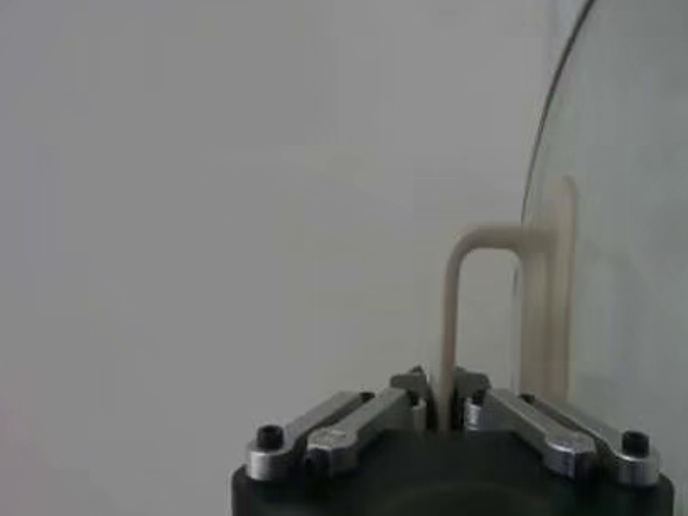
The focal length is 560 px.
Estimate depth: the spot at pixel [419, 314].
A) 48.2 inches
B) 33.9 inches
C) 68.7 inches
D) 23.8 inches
D
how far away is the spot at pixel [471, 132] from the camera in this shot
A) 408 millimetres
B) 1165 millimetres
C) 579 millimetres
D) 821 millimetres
C
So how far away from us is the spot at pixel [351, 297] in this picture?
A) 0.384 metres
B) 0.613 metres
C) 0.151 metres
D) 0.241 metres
B
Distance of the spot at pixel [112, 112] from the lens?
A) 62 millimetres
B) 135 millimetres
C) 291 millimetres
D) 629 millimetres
D
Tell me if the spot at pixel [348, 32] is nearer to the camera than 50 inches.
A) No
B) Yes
B
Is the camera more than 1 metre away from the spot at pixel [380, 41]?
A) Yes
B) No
B
